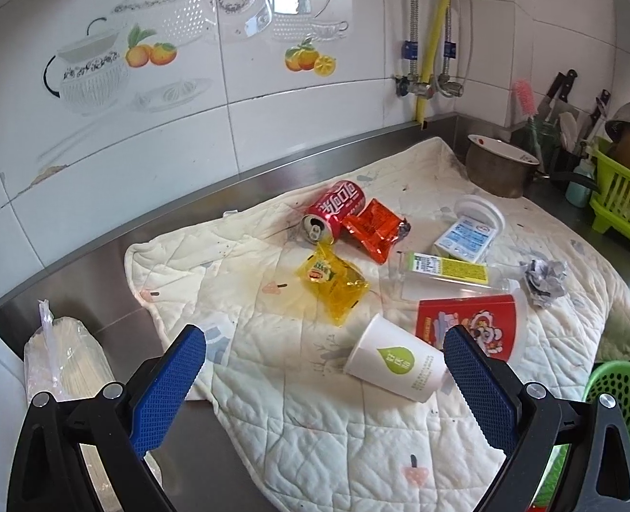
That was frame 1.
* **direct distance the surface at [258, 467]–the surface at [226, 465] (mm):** 35
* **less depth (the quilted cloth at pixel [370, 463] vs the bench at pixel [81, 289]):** quilted cloth
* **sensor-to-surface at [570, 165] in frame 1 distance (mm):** 548
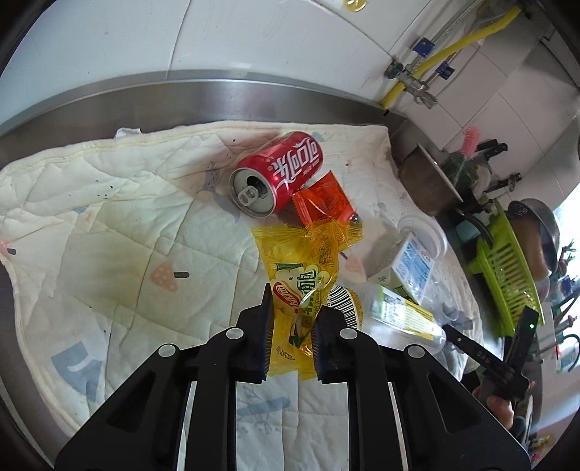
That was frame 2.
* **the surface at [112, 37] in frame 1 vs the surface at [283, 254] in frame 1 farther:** surface at [283, 254] in frame 1
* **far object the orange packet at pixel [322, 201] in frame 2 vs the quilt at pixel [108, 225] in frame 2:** orange packet
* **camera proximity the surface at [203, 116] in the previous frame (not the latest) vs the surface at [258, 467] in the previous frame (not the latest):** surface at [258, 467] in the previous frame (not the latest)
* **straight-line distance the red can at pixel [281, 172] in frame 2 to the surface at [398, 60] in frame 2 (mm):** 358
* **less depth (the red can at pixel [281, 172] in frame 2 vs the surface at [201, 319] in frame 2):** surface at [201, 319] in frame 2
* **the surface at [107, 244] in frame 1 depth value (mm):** 316
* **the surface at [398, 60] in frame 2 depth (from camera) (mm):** 291
